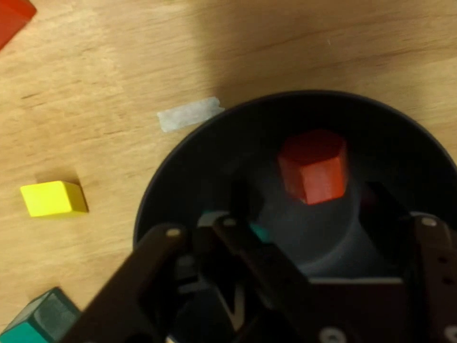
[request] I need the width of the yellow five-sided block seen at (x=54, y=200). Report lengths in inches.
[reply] About 1 inch.
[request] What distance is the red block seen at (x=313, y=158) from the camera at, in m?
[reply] About 0.18 metres.
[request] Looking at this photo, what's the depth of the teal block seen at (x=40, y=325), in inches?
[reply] About 9 inches.
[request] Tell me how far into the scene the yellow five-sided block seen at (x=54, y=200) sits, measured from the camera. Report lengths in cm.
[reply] About 22 centimetres.
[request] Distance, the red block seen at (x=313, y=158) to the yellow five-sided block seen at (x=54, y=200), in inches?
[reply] About 6 inches.
